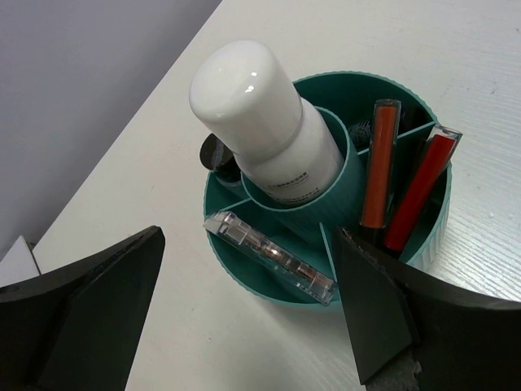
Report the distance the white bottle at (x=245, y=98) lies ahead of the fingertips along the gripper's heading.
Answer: about 1.1 centimeters
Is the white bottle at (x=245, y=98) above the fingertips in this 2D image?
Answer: yep
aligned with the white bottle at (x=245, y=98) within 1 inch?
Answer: nope
